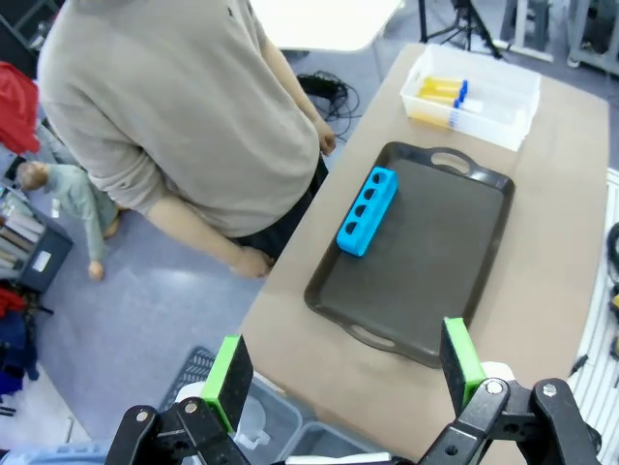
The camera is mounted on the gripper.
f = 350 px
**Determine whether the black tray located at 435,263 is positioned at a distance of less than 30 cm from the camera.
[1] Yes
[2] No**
2

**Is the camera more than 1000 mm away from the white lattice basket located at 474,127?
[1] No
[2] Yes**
1

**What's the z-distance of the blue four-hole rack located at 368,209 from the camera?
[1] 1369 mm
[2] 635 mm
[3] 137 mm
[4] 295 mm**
2

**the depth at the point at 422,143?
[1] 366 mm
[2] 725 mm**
2

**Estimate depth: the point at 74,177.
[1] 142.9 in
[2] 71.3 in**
2

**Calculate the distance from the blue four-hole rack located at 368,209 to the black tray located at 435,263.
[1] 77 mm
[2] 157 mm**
2

